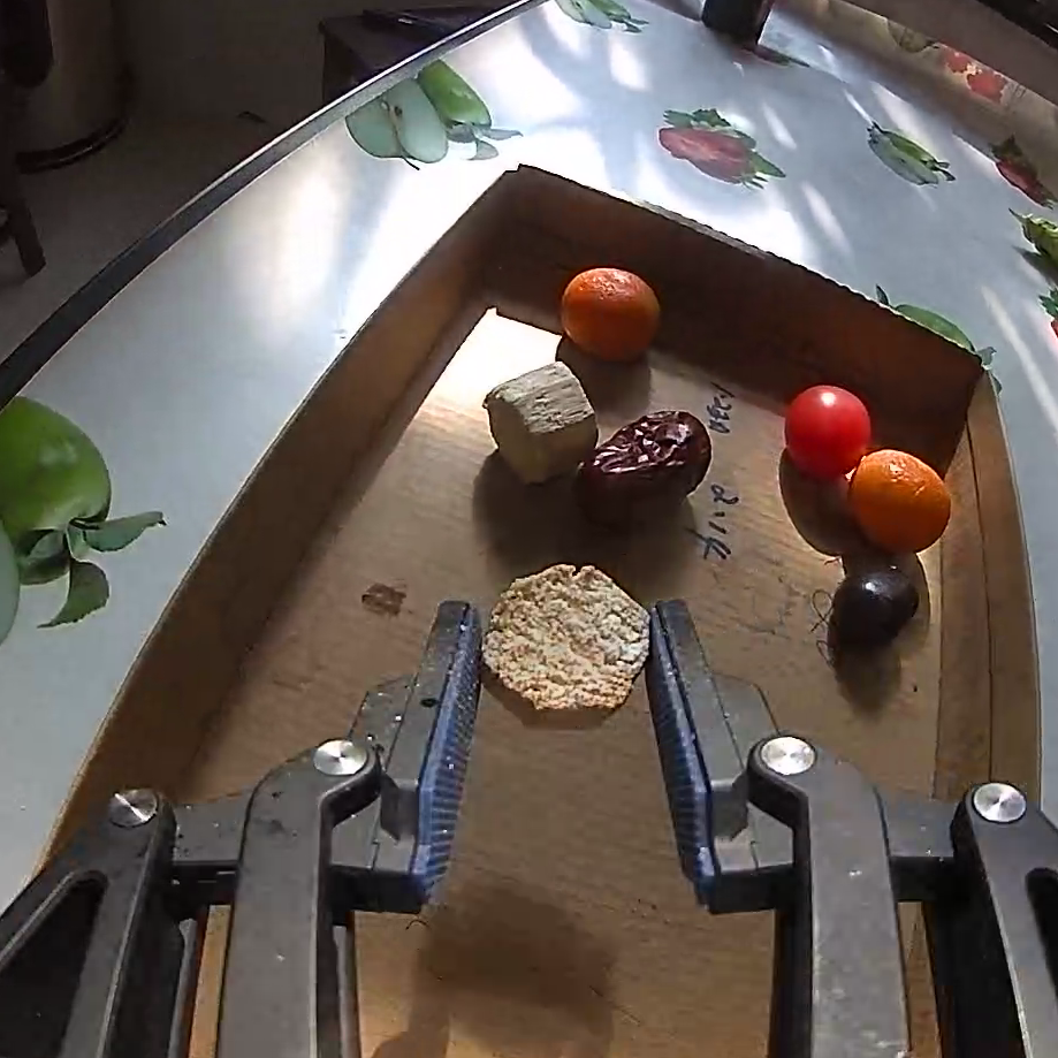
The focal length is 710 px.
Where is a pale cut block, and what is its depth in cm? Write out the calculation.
Pixel: (541, 420)
Edges: (521, 374), (566, 476)
Size in pixels = sqrt((566 - 521)^2 + (476 - 374)^2) = 111 px
True size ≈ 3.0 cm
Depth = focal length * true size / size in pixels = 710 * 3.0 / 111 = 19.2 cm
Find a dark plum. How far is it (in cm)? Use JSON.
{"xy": [873, 607], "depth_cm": 18.1}
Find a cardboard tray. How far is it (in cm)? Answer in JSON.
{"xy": [291, 466], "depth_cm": 16.1}
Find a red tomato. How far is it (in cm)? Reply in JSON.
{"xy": [827, 428], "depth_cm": 21.3}
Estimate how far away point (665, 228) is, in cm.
24.4
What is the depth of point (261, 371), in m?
0.204
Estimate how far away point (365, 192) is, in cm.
25.8
